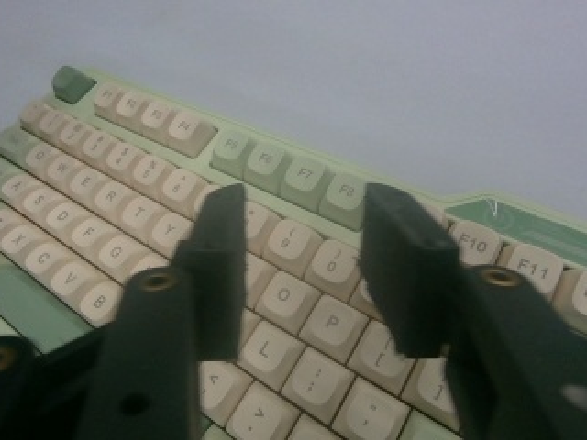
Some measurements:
Give me the depth of the surface at (292, 94).
Along the camera's viewing axis, the surface at (292, 94) is 0.242m out.
Let me know the depth of the surface at (351, 351).
In camera coordinates, the surface at (351, 351) has a depth of 0.128m.
As seen in the photo, which lies farther from the camera: the surface at (142, 33) or the surface at (452, 59)?
Of the surface at (142, 33) and the surface at (452, 59), the one with the larger depth is the surface at (142, 33).
Distance of the surface at (553, 90) from the lens?
The estimated depth of the surface at (553, 90) from the camera is 0.216m.
Say which is nearer to the lens: the surface at (110, 134) or the surface at (309, 127).
Of the surface at (309, 127) and the surface at (110, 134), the one nearer the lens is the surface at (110, 134).
So how far is the surface at (309, 127) from the surface at (110, 134)?
The distance from the surface at (309, 127) to the surface at (110, 134) is 0.104m.
